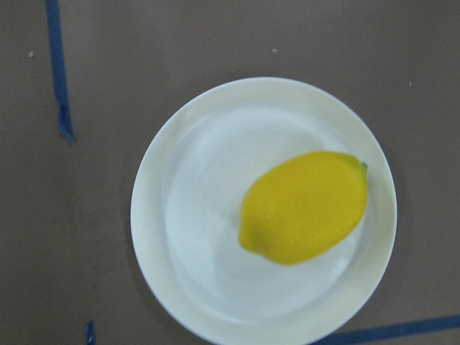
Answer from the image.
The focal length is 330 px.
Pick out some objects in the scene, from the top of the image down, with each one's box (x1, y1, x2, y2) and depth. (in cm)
blue tape strip: [46, 0, 75, 143]; 24.8 cm
white plate: [131, 78, 397, 345]; 24.4 cm
blue tape strip: [312, 315, 460, 345]; 25.0 cm

